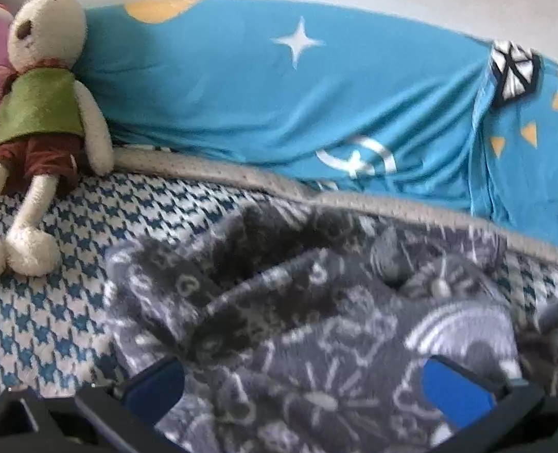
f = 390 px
- Can you estimate how far the spot at (100,259) is from the spot at (421,118)? Give it in cm.
- 29.9 centimetres
- depth from camera for the spot at (380,48)
Give it in cm.
- 31.9 centimetres
- The spot at (218,86) is how far from the camera? Give it in cm.
- 37.1 centimetres
- Camera distance of the spot at (512,52)? Give it in cm.
- 28.9 centimetres
